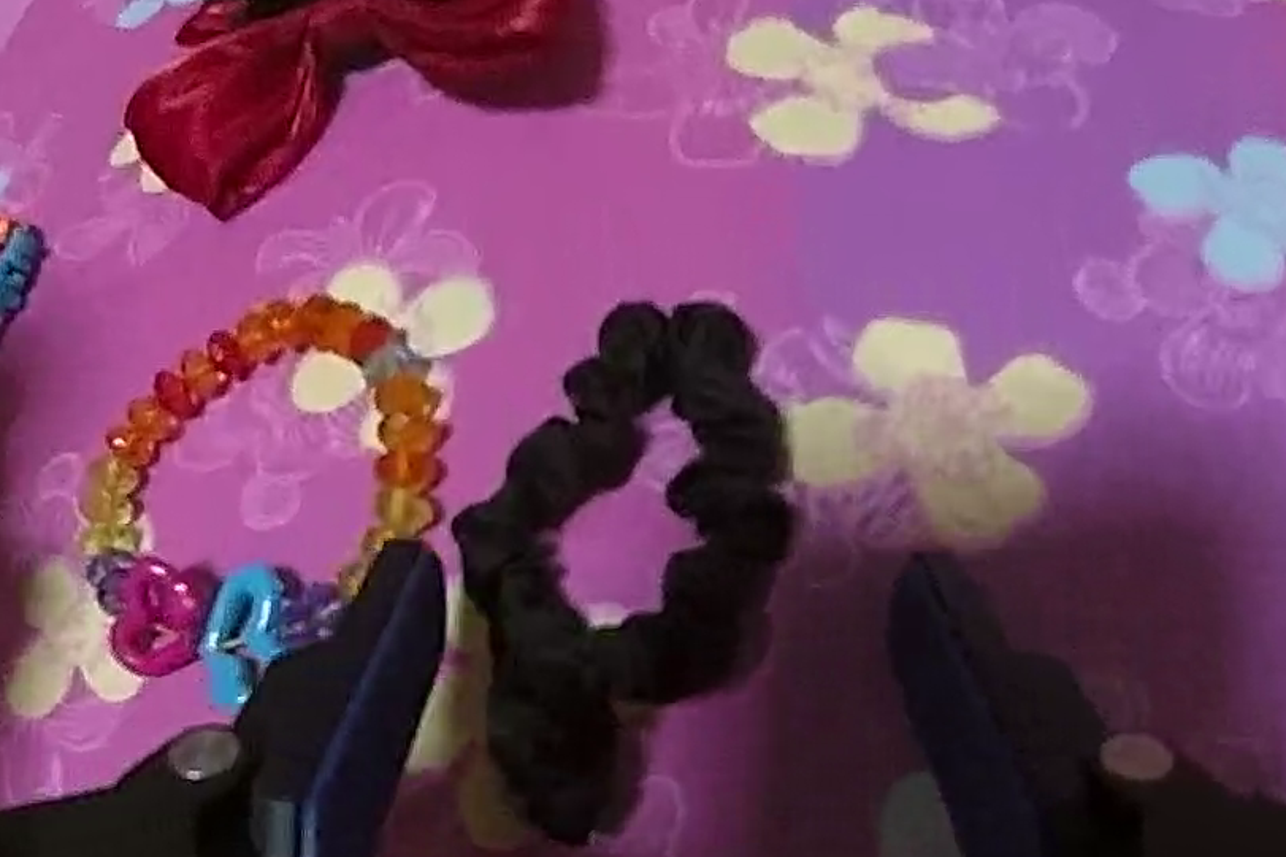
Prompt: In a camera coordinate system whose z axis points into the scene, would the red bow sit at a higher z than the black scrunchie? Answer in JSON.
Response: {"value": "yes"}

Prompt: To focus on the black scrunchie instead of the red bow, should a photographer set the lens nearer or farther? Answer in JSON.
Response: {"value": "nearer"}

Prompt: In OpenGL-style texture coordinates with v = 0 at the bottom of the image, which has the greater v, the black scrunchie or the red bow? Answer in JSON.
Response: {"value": "the red bow"}

